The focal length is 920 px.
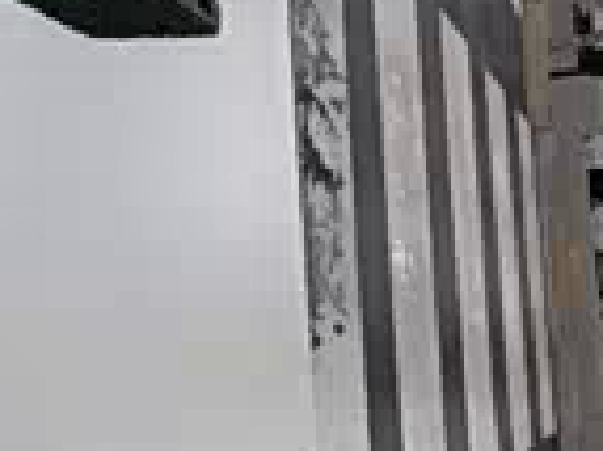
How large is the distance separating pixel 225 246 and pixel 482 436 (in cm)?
390.3

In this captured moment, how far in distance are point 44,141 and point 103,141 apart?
0.166ft

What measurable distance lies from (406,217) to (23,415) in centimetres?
318.4

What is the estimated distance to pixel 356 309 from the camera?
3.009 metres

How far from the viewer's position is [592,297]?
7550mm

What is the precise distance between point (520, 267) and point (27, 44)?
5.421 metres

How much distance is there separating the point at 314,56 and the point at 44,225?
2.468m

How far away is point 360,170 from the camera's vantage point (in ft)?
10.434

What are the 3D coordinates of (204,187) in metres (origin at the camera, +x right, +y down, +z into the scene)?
(-0.061, -0.025, 0.668)

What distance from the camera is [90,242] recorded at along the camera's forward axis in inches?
21.80

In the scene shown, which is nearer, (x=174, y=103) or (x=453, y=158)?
(x=174, y=103)

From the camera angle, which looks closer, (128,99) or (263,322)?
(128,99)

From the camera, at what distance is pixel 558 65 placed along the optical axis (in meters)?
6.944

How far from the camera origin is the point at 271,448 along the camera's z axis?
27.81 inches

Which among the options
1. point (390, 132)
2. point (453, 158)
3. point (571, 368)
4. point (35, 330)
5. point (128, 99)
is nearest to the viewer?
point (35, 330)

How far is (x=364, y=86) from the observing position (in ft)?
10.952

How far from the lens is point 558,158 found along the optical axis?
7.276 m

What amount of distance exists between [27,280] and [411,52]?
11.600ft

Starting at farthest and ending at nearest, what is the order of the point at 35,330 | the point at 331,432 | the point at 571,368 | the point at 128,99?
the point at 571,368
the point at 331,432
the point at 128,99
the point at 35,330

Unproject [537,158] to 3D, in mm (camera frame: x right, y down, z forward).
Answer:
(1766, -519, 6765)

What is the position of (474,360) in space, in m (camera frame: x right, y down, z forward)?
(0.821, 0.645, 4.325)

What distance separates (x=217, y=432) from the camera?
2.107 feet

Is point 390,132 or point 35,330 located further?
point 390,132
